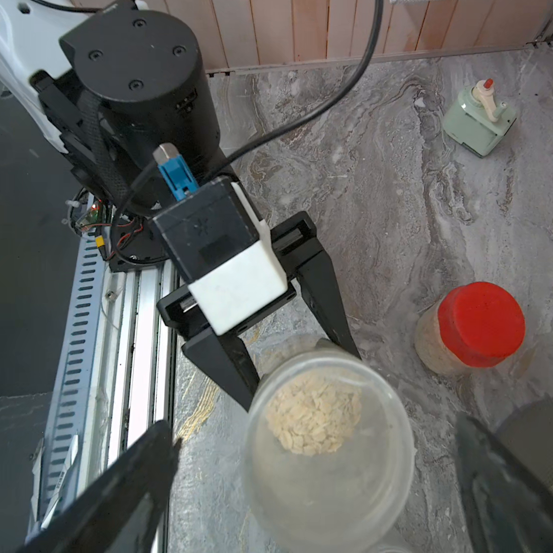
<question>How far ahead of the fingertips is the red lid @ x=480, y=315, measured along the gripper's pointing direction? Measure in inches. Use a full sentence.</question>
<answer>The axial distance from the jaws to the red lid @ x=480, y=315 is 7.2 inches.</answer>
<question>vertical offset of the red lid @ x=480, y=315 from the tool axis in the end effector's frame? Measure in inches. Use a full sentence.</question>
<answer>The up/down offset of the red lid @ x=480, y=315 from the tool axis, in the gripper frame, is 3.8 inches down.</answer>
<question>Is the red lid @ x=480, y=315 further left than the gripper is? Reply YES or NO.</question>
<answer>NO</answer>
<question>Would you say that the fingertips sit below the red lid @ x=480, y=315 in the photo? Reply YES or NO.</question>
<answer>YES.</answer>
